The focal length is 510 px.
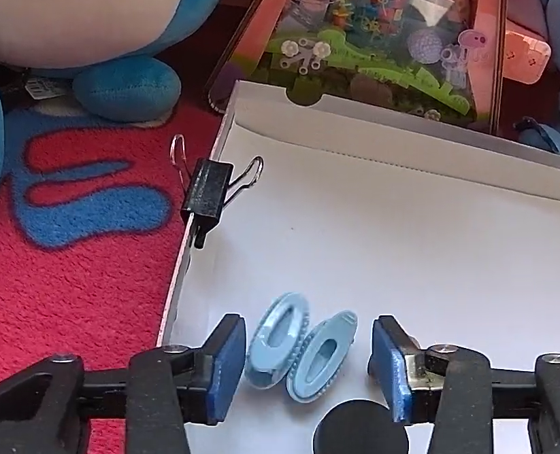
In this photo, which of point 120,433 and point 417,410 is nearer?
point 417,410

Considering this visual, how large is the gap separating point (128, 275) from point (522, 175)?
0.774 ft

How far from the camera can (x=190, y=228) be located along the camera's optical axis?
185 millimetres

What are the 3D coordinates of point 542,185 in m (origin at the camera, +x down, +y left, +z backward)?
(-0.026, -0.167, -0.293)

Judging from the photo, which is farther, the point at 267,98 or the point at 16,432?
the point at 267,98

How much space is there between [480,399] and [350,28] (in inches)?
9.43

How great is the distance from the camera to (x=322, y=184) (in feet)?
0.87

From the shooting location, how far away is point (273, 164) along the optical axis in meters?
0.27

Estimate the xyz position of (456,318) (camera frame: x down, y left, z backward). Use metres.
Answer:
(0.043, -0.080, -0.220)

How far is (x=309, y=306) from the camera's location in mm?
209

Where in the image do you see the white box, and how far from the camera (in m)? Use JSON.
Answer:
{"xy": [452, 211], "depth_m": 0.272}

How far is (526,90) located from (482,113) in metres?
0.05

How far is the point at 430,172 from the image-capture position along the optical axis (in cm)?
29.1

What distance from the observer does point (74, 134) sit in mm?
260

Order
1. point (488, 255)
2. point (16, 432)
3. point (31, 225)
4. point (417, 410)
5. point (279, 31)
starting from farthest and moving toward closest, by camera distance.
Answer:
point (279, 31), point (488, 255), point (31, 225), point (417, 410), point (16, 432)

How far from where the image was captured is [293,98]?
274mm

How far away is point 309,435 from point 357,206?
126mm

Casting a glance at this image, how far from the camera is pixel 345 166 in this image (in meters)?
0.28
